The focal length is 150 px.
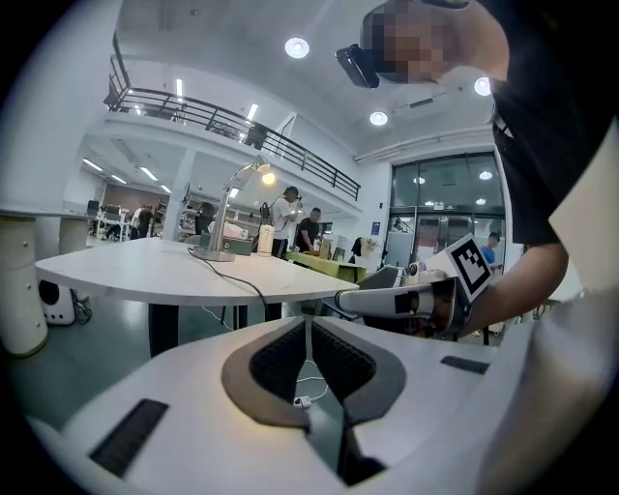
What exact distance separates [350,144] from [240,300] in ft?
20.21

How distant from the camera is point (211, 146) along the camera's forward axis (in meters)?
2.28

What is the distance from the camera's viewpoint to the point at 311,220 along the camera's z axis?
2597mm

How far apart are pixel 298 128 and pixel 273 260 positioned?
4.70 m

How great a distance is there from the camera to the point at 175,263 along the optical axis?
0.27 metres

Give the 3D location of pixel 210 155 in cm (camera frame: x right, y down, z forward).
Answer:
(-201.1, -187.7, 234.6)

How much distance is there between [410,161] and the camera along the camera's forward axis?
402.7cm

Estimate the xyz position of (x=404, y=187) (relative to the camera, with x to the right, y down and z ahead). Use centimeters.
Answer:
(317.7, -203.0, 420.8)

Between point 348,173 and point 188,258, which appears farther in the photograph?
point 348,173

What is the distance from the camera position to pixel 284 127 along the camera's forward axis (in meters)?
4.17

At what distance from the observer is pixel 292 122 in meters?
3.60

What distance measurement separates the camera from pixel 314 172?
4136mm

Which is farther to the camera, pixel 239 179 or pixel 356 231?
pixel 356 231

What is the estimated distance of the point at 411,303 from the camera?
0.432 ft

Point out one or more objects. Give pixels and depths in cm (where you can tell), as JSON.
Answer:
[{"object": "lamp", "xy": [219, 233], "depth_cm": 46.0}, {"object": "white table", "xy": [145, 273]}]

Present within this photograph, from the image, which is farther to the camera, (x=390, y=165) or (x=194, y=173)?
(x=390, y=165)

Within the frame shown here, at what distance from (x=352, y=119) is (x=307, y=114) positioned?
5.076 ft

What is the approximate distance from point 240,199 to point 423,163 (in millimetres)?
6334
